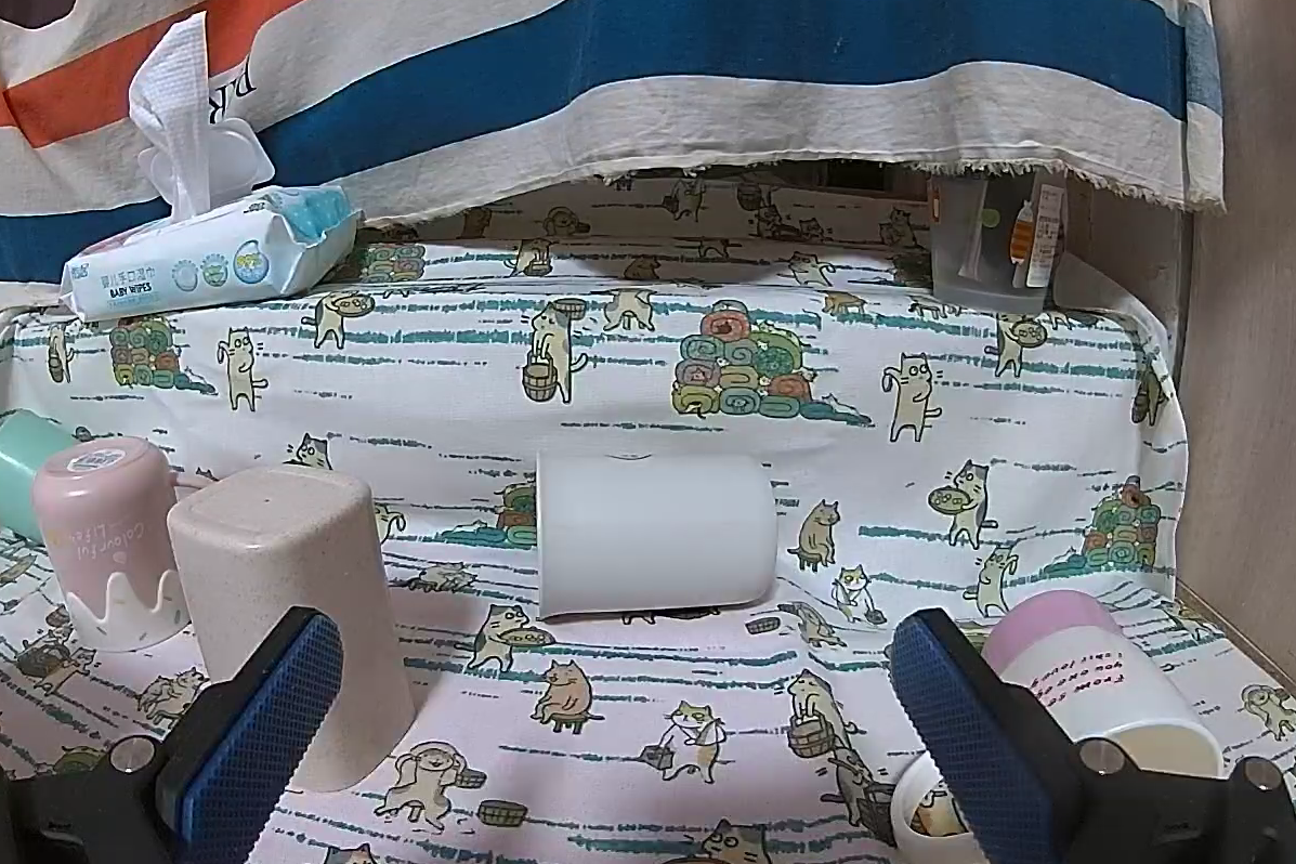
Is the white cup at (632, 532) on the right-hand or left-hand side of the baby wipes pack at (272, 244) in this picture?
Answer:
right
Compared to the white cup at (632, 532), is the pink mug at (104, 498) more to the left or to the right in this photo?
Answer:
left
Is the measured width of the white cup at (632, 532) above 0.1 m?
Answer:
No
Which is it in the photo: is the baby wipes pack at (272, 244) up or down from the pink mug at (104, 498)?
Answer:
up
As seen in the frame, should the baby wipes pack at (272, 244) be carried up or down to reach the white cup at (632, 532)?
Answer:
down
